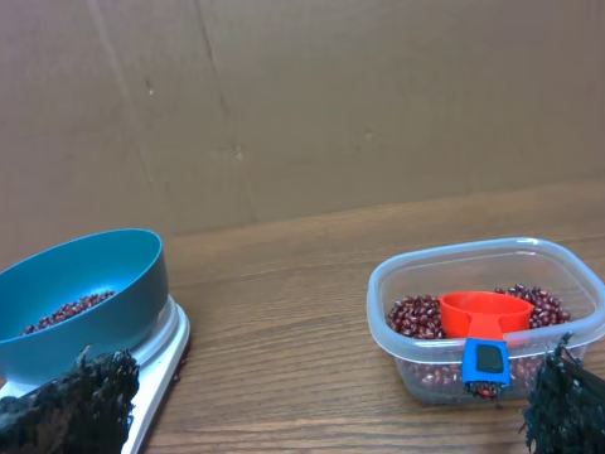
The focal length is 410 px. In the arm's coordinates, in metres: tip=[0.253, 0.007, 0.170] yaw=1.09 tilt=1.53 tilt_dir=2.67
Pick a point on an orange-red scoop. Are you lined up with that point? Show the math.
Orange-red scoop: at (485, 317)
Where the gripper would land if lowered straight down: below the picture
Offset right in the picture ≈ 0.078 m
Offset up in the picture ≈ 0.144 m
Picture right, in the arm's axes = (cos(yaw), sin(yaw)) = (cos(1.09), sin(1.09)) = (0.462, 0.887)
Picture up, in the arm's axes = (-sin(yaw), cos(yaw)) = (-0.887, 0.462)
Move = offset right · picture right + offset up · picture up = 0.078 · (0.462, 0.887) + 0.144 · (-0.887, 0.462) = (-0.092, 0.136) m
New position = tip + move = (0.253, 0.007) + (-0.092, 0.136) = (0.161, 0.143) m
Distance to move = √((-0.092)² + 0.136²) = 0.164 m
Lined up (within 0.02 m)? 0.164 ≥ 0.02, so no
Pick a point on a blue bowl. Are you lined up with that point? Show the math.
Blue bowl: at (110, 260)
Where the gripper would land if lowered straight down: below the picture
Offset right in the picture ≈ -0.265 m
Offset up in the picture ≈ 0.296 m
Picture right, in the arm's axes = (cos(yaw), sin(yaw)) = (cos(1.09), sin(1.09)) = (0.462, 0.887)
Picture up, in the arm's axes = (-sin(yaw), cos(yaw)) = (-0.887, 0.462)
Move = offset right · picture right + offset up · picture up = -0.265 · (0.462, 0.887) + 0.296 · (-0.887, 0.462) = (-0.385, -0.098) m
New position = tip + move = (0.253, 0.007) + (-0.385, -0.098) = (-0.132, -0.091) m
Distance to move = √((-0.385)² + (-0.098)²) = 0.397 m
Lined up (within 0.02 m)? 0.397 ≥ 0.02, so no
